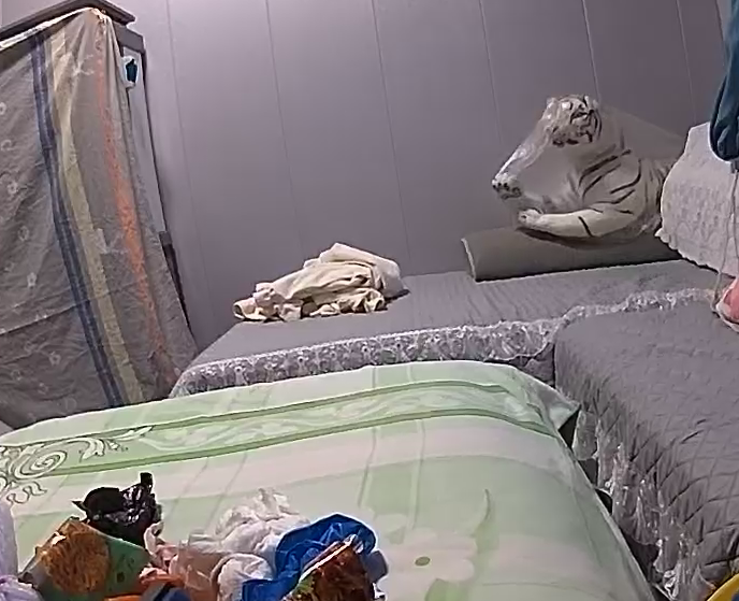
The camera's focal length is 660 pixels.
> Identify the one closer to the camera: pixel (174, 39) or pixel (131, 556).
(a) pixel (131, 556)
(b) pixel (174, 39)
(a) pixel (131, 556)
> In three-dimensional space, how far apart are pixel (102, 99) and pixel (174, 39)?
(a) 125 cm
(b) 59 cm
(b) 59 cm
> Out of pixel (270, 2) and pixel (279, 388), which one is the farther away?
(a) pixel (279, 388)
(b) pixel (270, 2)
(b) pixel (270, 2)
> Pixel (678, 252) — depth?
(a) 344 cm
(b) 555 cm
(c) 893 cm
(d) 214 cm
(d) 214 cm
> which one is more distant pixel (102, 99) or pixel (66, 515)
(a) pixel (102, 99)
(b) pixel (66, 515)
(a) pixel (102, 99)
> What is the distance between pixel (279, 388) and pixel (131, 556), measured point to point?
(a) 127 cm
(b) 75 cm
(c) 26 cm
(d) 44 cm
(d) 44 cm
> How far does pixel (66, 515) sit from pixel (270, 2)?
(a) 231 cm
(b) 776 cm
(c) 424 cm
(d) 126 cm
(a) 231 cm
